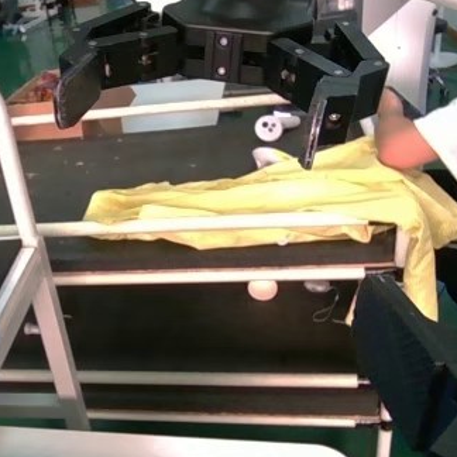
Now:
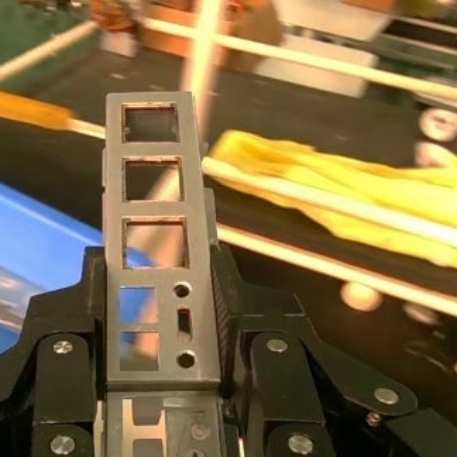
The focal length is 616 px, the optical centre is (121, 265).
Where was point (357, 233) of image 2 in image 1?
[213, 241]
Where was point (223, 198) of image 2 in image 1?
[100, 250]
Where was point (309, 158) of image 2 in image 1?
[161, 194]
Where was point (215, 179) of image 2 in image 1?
[91, 237]
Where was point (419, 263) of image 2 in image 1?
[268, 248]
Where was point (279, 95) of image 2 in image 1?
[135, 146]
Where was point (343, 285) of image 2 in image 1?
[247, 285]
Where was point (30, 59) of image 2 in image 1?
out of view
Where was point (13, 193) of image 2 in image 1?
out of view
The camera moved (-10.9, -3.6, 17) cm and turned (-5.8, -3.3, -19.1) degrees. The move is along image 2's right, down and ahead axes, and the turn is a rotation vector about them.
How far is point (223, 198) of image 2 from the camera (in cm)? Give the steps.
In image 1: (100, 250)
Lens distortion: small
Without the rotation = (100, 250) rotated by (5.8, 3.3, 19.1) degrees = (151, 188)
Shift in x = 151 − 223 = -72 px
Pixels from centre = 151 − 121 = 30 px
Depth = (focal length × move right − pixels from centre × move ahead) / shift = (616 × (-10.9) − 30 × 17) / (-72) = (-6714.4 − 510) / (-72) = -7224.4 / (-72) = 100.3 cm
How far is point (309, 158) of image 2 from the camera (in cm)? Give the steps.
In image 1: (161, 194)
Lens distortion: small
Without the rotation = (161, 194) rotated by (5.8, 3.3, 19.1) degrees = (229, 154)
Shift in x = 229 − 309 = -80 px
Pixels from centre = 229 − 121 = 108 px
Depth = (focal length × move right − pixels from centre × move ahead) / shift = (616 × (-10.9) − 108 × 17) / (-80) = (-6714.4 − 1836) / (-80) = -8550.4 / (-80) = 106.9 cm
